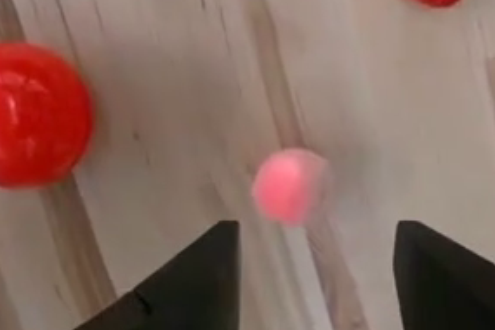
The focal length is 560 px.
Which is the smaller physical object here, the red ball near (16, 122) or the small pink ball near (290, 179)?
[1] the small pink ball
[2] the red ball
1
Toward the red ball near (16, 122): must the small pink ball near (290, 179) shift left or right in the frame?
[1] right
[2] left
2
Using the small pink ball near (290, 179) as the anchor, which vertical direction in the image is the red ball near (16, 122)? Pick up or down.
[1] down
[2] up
2
